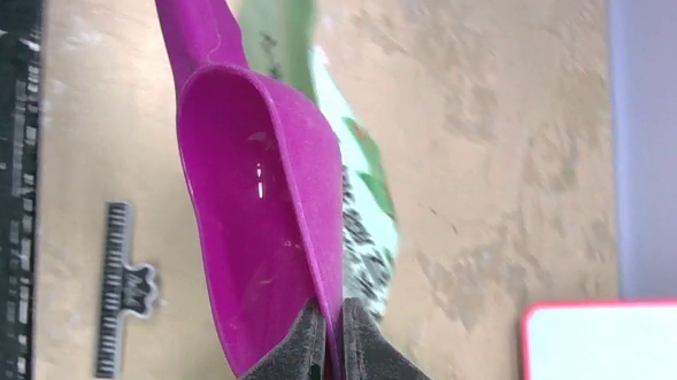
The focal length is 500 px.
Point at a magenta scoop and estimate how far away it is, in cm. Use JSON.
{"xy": [258, 141], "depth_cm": 17.9}
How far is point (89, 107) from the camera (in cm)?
41.8
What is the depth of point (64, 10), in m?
0.414
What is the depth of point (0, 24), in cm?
39.0
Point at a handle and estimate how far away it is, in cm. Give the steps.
Position in the image: (200, 28)
Edge pixels: (162, 31), (232, 14)
Size in the image = √((232 - 162)² + (31 - 14)²) = 72 px
True size ≈ 2.7 cm
Depth = focal length · true size / size in the image = 500 · 2.7 / 72 = 18.8 cm
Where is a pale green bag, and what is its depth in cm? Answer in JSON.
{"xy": [278, 10], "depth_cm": 28.4}
